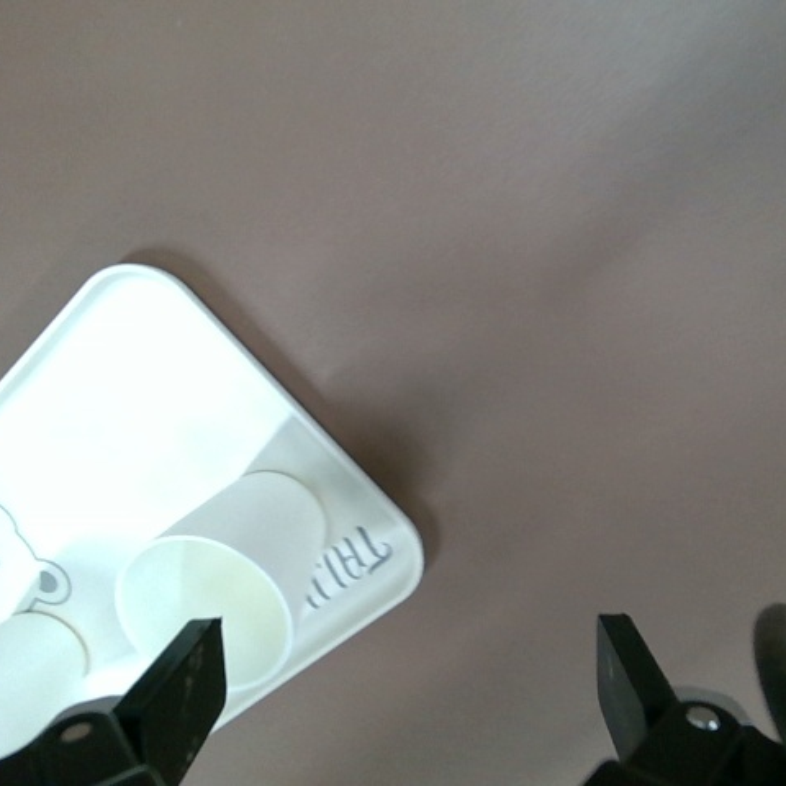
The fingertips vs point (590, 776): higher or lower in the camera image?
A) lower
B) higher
B

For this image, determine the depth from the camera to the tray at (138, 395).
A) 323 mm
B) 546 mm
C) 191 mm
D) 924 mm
A

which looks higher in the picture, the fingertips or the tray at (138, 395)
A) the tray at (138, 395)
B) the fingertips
A

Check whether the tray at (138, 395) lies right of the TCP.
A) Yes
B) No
B

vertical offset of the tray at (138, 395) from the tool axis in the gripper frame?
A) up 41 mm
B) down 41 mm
A

